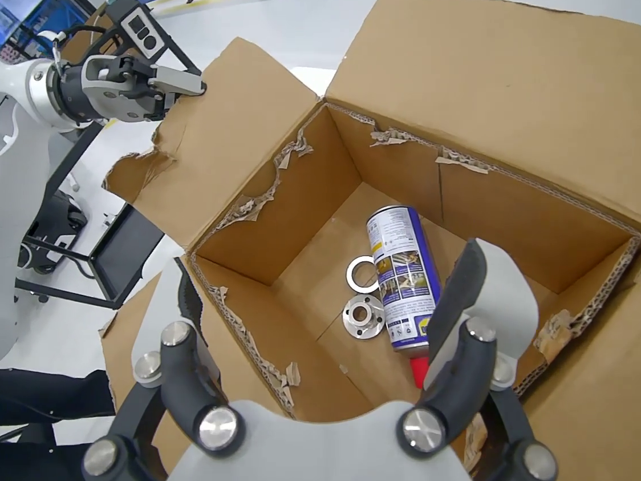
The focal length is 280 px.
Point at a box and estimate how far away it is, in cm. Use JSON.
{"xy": [523, 128], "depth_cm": 19.3}
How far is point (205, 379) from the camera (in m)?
0.072
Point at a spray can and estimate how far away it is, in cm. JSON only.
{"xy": [409, 285], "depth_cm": 28.3}
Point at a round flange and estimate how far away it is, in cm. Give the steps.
Location: (364, 316)
Endpoints: (357, 295), (370, 337)
Apparent span = sqrt((370 - 357)^2 + (337 - 295)^2) = 44 px
Physical span: about 5.2 cm
Distance from the camera = focal length * physical span / apparent span = 280 * 5.2 / 44 = 33.1 cm
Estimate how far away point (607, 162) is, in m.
0.163
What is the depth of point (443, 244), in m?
0.349
